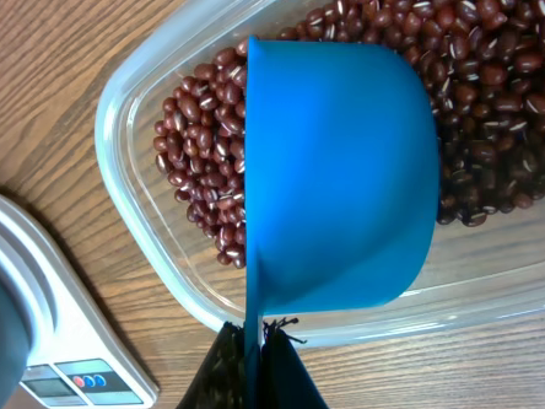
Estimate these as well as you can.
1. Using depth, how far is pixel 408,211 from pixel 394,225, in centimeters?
0.5
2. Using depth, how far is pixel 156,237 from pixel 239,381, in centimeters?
9.5
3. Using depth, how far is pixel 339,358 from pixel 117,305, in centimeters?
16.5
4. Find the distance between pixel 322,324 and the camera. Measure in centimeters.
14.3
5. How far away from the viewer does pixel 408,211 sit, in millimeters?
101
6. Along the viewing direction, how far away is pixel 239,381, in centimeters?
6.6
